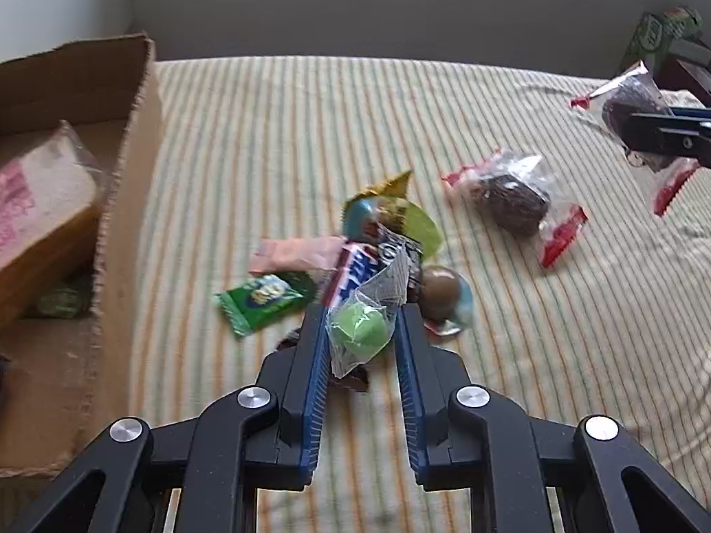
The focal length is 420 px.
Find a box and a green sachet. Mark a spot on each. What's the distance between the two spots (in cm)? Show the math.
Box: at (27, 109), depth ≈ 23.5 cm
Green sachet: at (265, 301), depth ≈ 19.2 cm
Difference across the image ≈ 23.4 cm
Depth difference = 23.5 - 19.2 = 4.3 cm
Total distance = √(difference across the image² + depth difference²) = √(23.4² + 4.3²) = 23.8 cm
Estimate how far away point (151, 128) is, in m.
0.225
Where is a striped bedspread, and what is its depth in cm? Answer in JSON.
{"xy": [577, 335], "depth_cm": 20.3}
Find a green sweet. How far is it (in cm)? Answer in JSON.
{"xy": [364, 329], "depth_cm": 11.2}
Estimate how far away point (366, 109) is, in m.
0.307
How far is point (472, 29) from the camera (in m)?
0.778
